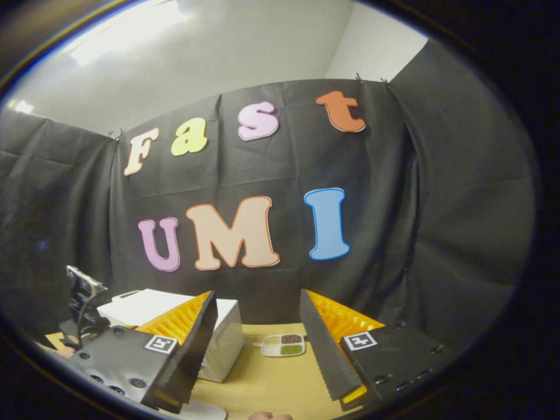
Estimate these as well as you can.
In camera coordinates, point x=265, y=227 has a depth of 0.725 m.
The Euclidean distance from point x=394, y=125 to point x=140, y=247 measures 1.460 m.
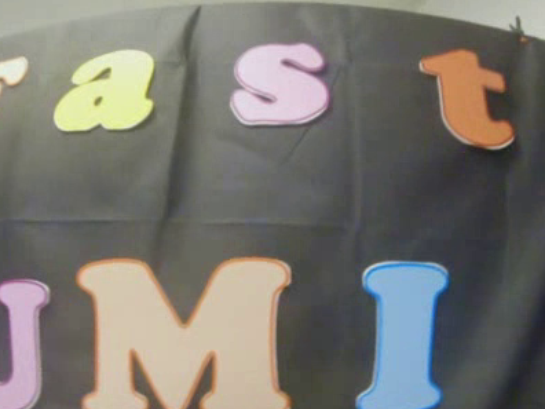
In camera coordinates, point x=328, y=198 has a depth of 0.788 m.
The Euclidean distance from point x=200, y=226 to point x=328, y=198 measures 0.232 m.
